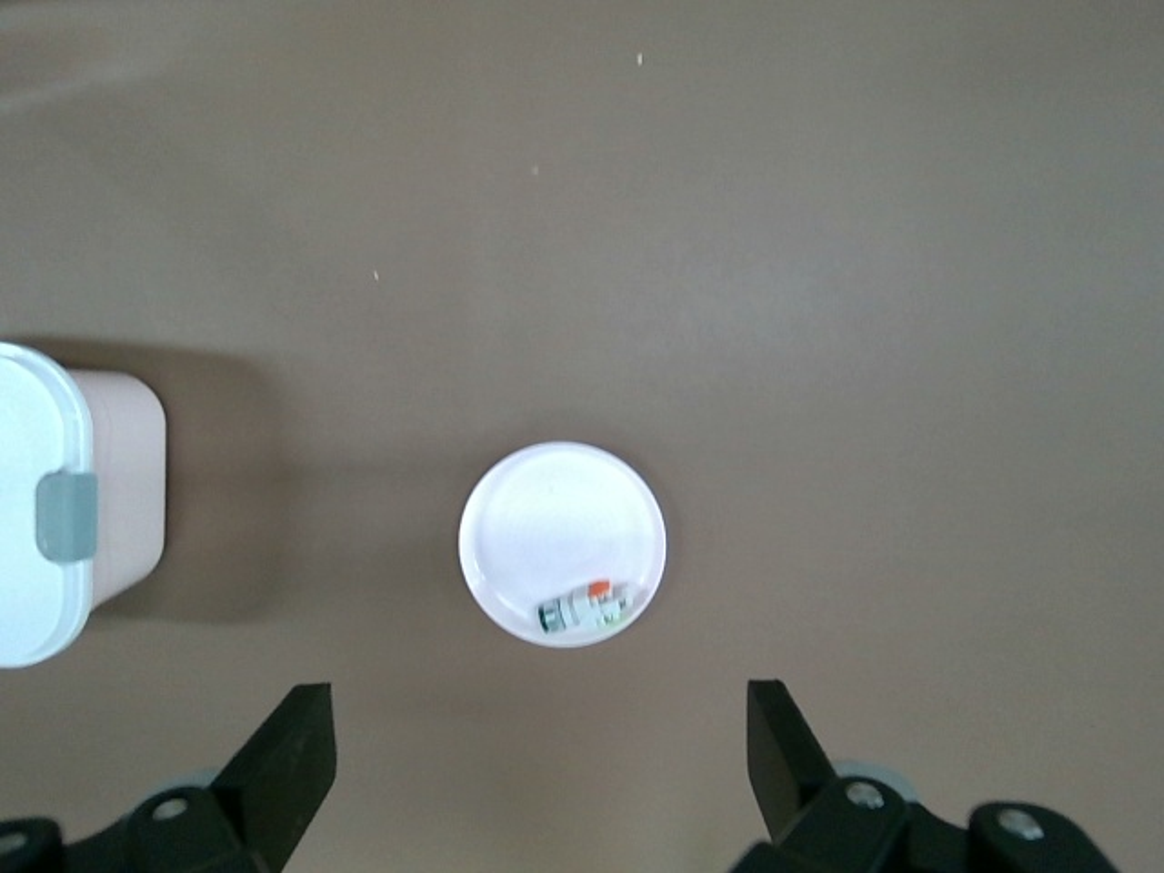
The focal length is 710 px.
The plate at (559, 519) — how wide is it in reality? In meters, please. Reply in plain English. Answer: The breadth of the plate at (559, 519) is about 0.184 m.
